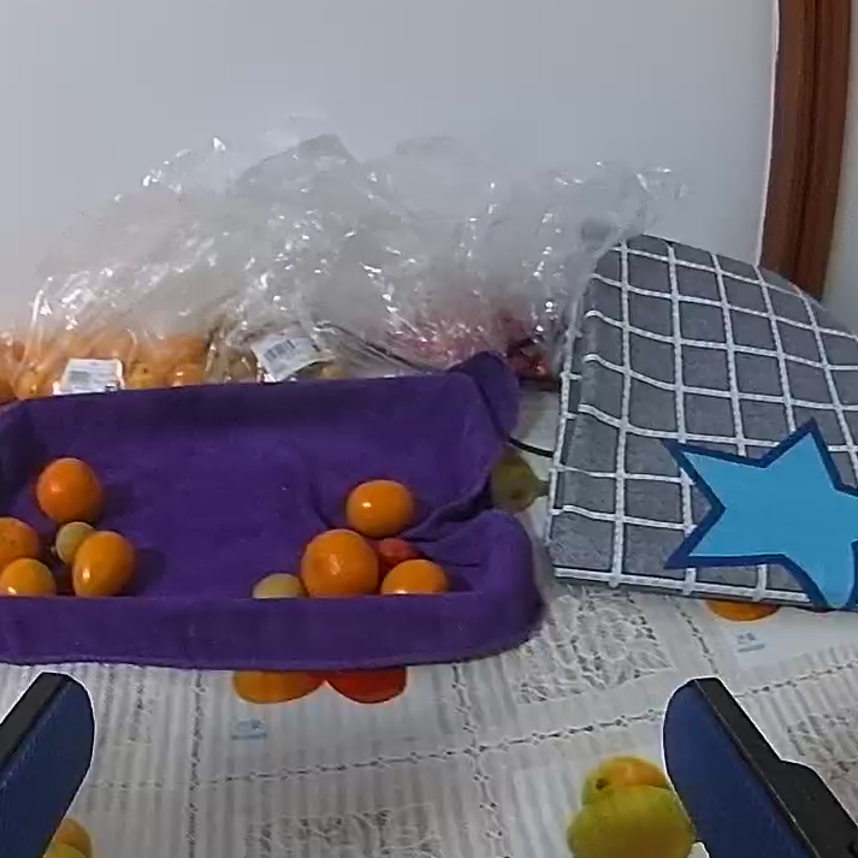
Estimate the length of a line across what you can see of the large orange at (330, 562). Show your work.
Real size: about 3.8 cm
Endpoints: (301, 562), (378, 562)
Apparent size = 378 - 301 = 77 px
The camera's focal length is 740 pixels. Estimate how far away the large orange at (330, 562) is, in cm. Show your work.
Depth = focal length * real size / apparent size = 740 * 3.8 / 77 = 36.5 cm
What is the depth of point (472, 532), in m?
0.384
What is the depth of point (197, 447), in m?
0.496
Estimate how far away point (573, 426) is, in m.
0.450
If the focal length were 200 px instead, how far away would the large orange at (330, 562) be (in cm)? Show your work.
Depth = focal length * real size / apparent size = 200 * 3.8 / 77 = 9.9 cm
